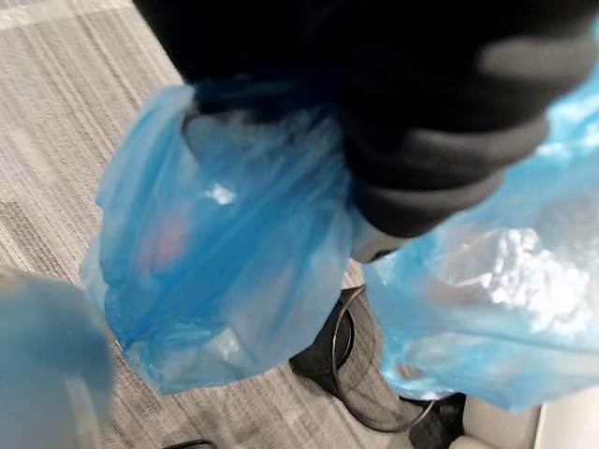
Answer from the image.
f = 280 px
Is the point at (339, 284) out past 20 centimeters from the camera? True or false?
false

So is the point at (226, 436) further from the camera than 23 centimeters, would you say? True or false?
true

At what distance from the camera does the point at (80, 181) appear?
~50.8 centimeters

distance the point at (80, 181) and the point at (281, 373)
~53.8 centimeters

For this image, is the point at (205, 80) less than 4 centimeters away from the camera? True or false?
false

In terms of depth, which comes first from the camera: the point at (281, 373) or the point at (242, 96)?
the point at (242, 96)

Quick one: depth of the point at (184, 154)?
~7.6 centimeters

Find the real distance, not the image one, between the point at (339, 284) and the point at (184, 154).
~6.8 centimeters

